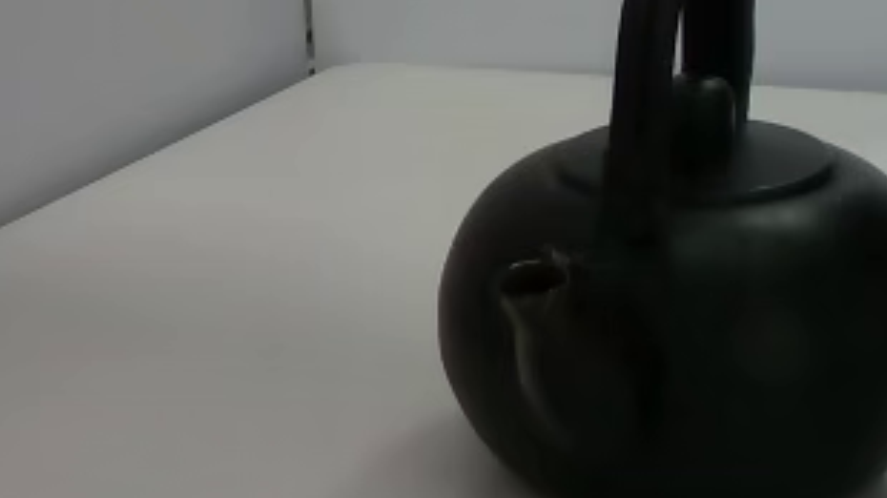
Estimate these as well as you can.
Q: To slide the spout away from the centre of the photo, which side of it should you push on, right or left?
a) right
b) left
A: b
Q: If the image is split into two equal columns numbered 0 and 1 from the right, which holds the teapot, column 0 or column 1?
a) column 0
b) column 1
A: a
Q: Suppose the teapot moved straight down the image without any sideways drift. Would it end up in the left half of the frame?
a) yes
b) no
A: b
